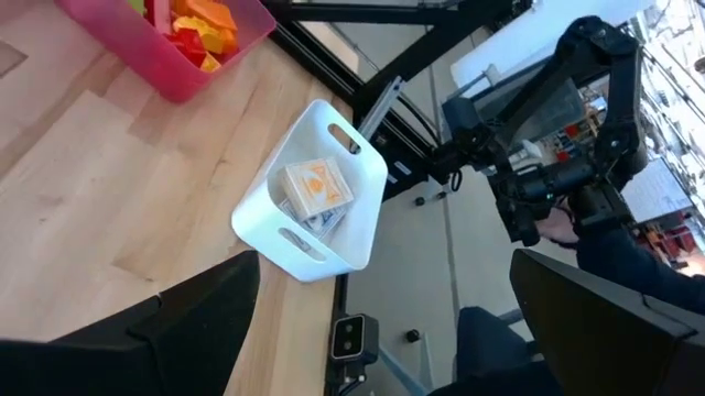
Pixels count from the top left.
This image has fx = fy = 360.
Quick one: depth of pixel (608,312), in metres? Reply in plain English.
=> From the lens, pixel (608,312) is about 0.071 m away.
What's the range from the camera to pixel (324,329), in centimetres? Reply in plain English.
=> Relative to the camera, pixel (324,329) sits at a depth of 40.5 cm.
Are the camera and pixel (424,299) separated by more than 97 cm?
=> Yes
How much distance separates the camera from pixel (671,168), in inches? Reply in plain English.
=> Pixel (671,168) appears at a camera distance of 151.1 in.
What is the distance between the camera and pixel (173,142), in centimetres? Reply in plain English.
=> Along the camera's viewing axis, pixel (173,142) is 36.6 cm out.
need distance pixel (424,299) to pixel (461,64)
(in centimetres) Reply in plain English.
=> The estimated distance from pixel (461,64) to pixel (424,299) is 261.9 cm.
